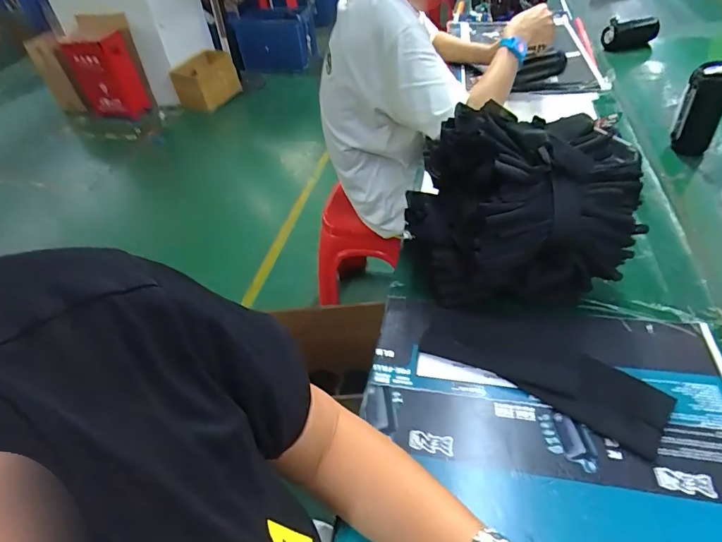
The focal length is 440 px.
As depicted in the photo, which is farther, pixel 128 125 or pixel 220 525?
pixel 128 125

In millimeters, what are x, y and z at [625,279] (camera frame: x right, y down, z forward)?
(340, 10, 557)

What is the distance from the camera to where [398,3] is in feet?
2.35

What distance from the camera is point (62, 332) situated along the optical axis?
0.602 feet

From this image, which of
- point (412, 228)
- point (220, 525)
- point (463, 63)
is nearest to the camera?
point (220, 525)

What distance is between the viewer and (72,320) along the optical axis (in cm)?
18.8

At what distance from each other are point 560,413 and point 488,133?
0.978ft

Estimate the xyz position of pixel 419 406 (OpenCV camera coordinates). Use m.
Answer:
(0.063, 0.146, 0.470)

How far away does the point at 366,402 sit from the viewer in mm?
477

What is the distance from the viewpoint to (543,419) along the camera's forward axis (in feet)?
1.45

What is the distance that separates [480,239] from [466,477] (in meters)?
0.24

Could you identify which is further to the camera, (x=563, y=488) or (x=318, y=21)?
(x=318, y=21)

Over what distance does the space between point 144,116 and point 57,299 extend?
7.586 ft

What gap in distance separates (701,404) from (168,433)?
1.607 feet

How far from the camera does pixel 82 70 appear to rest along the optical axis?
197.7cm

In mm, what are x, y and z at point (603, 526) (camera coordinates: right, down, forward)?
(208, 218, 371)

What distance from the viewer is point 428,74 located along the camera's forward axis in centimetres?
76.3

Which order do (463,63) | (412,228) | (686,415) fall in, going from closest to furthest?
(686,415) < (412,228) < (463,63)

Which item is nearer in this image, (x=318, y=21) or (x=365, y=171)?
(x=365, y=171)

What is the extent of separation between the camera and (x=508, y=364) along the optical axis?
0.48m

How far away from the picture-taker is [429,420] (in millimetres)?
456

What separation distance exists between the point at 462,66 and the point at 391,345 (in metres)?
0.80

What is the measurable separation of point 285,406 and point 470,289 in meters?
0.30
